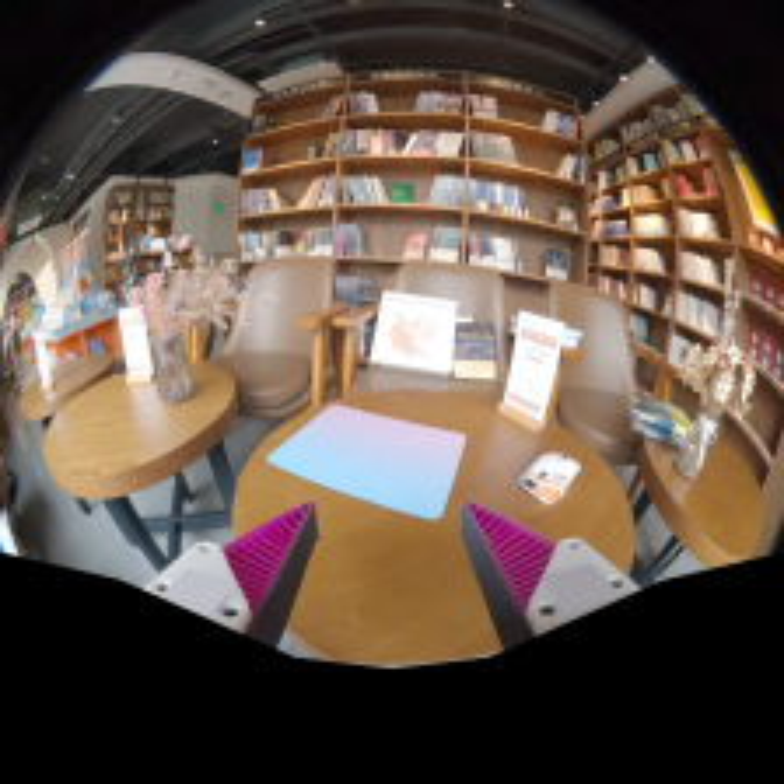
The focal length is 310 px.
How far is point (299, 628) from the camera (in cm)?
20.1
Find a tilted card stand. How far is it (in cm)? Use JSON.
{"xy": [533, 369], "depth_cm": 54.0}
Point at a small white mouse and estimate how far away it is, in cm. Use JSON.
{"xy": [551, 474], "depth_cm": 37.4}
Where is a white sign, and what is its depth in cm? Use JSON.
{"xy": [418, 334], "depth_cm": 110.1}
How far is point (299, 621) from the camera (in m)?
0.207
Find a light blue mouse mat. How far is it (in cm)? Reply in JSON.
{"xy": [369, 456], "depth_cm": 45.1}
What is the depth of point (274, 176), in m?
1.804
